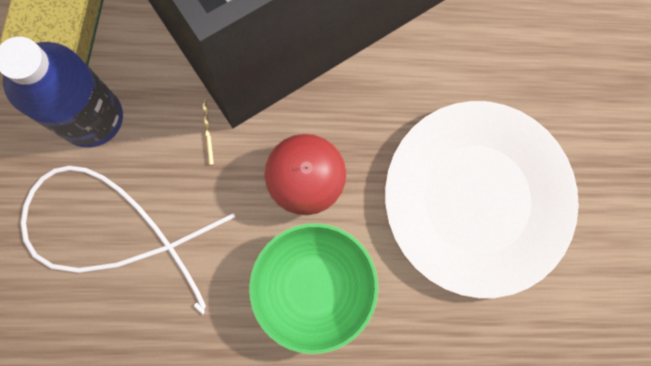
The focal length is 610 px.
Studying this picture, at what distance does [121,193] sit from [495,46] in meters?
0.40

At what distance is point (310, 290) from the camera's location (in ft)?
1.87

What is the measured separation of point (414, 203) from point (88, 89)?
30.0 cm

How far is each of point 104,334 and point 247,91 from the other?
25.3 cm

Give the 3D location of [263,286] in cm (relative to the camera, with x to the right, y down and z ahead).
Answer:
(-5.5, 9.3, 55.2)

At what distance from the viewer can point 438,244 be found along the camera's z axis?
58.0 cm

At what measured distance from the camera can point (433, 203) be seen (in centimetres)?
58.9

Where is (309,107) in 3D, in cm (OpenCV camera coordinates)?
(-1.5, -7.4, 60.1)

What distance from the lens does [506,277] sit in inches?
22.49

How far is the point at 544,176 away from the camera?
23.34 inches

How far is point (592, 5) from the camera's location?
0.64 metres

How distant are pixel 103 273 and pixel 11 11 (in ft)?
0.81

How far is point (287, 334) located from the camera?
1.780 ft

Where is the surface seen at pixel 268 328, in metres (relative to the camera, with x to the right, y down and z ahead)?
(-0.049, 0.124, 0.528)

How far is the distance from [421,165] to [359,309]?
14.9 cm

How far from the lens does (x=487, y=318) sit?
22.79 inches

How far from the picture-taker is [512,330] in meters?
0.58
